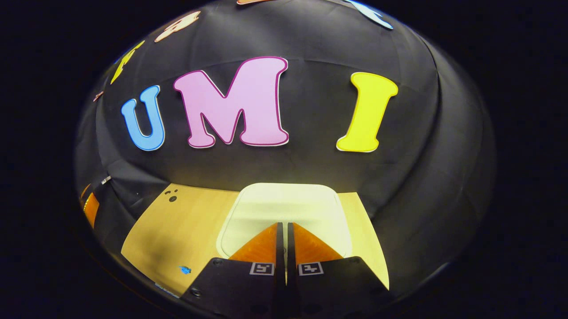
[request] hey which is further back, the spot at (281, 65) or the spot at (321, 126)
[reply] The spot at (321, 126)
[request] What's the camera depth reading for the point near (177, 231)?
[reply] 15.9 in
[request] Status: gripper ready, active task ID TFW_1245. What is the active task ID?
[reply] TFW_1245
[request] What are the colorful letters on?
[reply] Black fabric-like surface
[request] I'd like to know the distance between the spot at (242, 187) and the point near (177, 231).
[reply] 15.7 in
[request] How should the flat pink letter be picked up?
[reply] Gently, by its edge
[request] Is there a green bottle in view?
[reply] No
